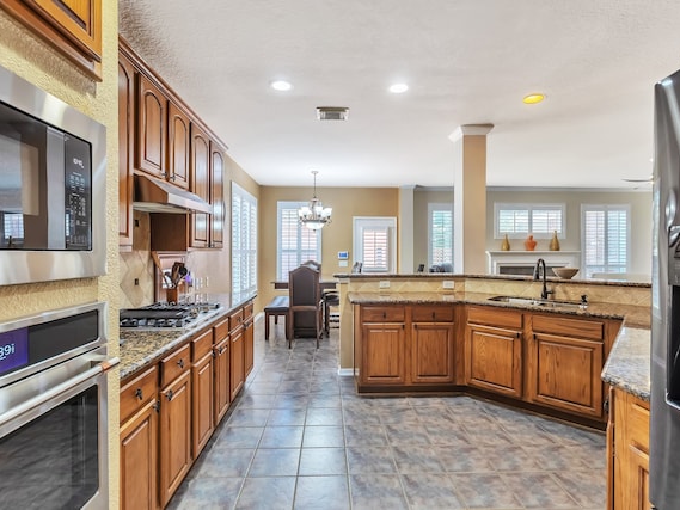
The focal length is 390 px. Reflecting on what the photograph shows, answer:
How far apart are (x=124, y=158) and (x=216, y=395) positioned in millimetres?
1606

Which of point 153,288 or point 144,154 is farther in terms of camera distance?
point 153,288

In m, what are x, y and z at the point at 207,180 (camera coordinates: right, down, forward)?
(-1.25, -0.70, 3.69)

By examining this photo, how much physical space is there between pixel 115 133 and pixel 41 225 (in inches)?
15.9

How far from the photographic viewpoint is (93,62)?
0.94 meters

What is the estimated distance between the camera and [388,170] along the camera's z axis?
6.26 m

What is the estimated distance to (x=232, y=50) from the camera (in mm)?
2462

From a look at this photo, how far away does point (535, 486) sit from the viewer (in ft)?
7.18

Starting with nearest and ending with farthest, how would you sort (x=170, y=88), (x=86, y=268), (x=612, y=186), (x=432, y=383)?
(x=86, y=268) < (x=170, y=88) < (x=432, y=383) < (x=612, y=186)

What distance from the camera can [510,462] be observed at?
2430 millimetres

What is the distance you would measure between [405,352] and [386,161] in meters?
3.10

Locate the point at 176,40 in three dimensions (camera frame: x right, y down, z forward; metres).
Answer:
(-0.98, -1.28, 2.33)

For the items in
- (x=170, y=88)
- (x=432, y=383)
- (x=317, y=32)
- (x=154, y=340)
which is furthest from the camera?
(x=432, y=383)

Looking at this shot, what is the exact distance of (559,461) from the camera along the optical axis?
96.3 inches

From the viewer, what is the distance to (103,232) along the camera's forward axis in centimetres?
98

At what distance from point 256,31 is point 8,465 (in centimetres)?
227

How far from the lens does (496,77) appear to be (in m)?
2.85

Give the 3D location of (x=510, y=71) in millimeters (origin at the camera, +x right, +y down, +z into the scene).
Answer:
(1210, -1303, 2754)

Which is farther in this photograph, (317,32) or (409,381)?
(409,381)

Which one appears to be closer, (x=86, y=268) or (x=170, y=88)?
(x=86, y=268)

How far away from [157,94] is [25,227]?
89.7 inches

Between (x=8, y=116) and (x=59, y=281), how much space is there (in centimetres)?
34

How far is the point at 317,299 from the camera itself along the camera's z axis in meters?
5.47
